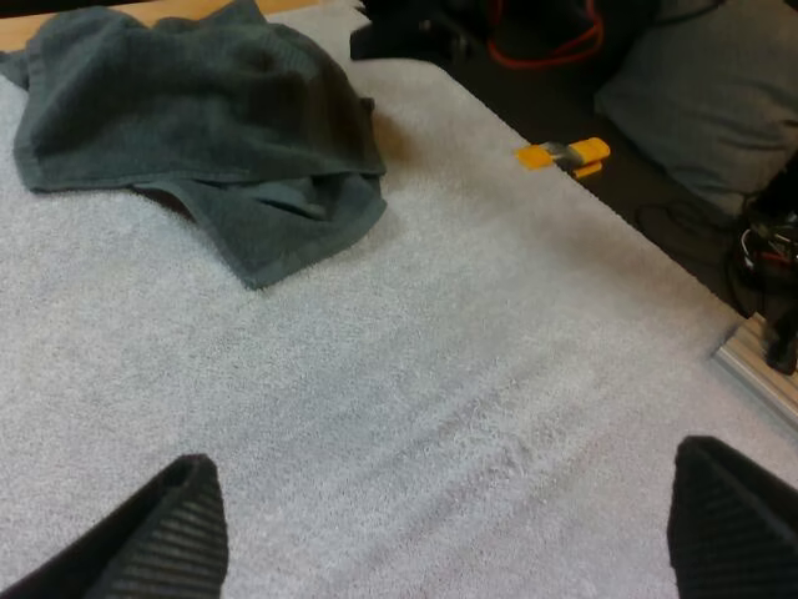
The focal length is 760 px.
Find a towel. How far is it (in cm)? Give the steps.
Location: (200, 126)
Edges: (14, 156), (373, 137)
Size in pixels = sqrt((373 - 14)^2 + (156 - 137)^2) = 360 px
True size: about 27.5 cm
Distance = focal length * true size / size in pixels = 760 * 27.5 / 360 = 58.1 cm
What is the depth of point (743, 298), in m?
1.204
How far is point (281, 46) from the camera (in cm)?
61.5
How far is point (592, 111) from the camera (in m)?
1.451
